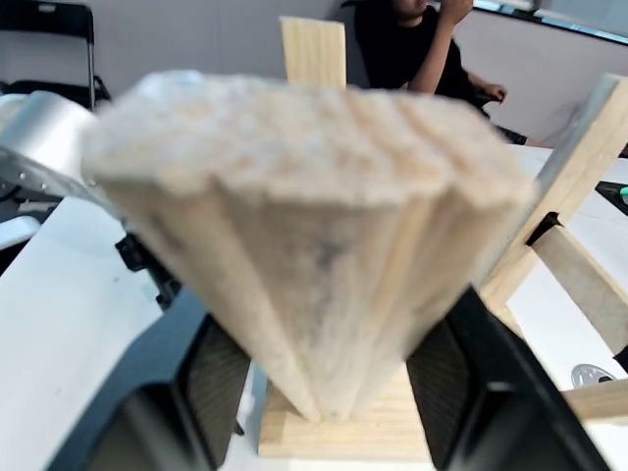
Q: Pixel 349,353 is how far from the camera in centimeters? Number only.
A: 6.9
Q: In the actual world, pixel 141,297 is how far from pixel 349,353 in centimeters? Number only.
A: 25.8
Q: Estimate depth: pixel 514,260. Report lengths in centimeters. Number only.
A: 21.5
